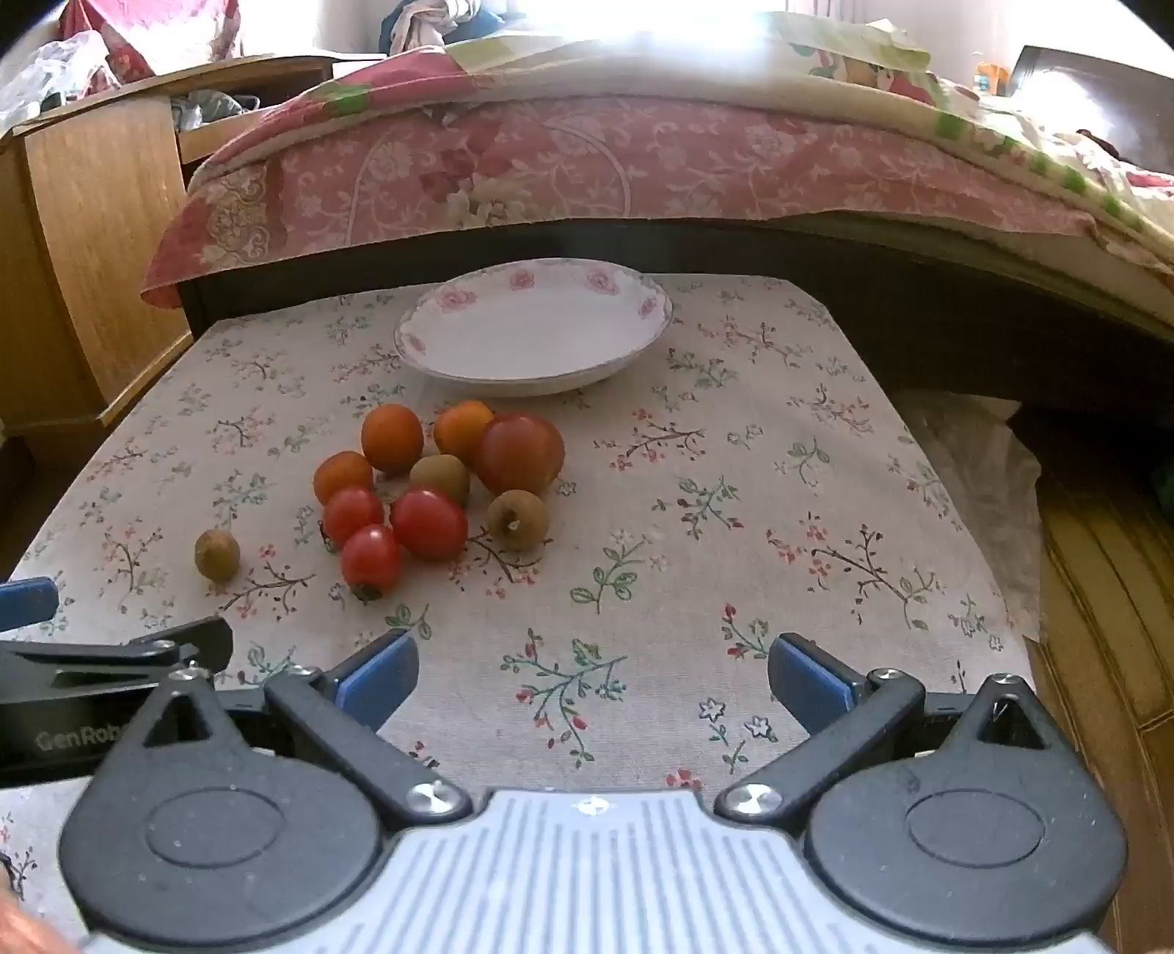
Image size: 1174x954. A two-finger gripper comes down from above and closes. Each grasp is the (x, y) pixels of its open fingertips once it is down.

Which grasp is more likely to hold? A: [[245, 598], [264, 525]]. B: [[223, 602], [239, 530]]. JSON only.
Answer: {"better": "B", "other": "slips"}

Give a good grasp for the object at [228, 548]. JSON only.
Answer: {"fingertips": [[191, 602], [257, 528]]}

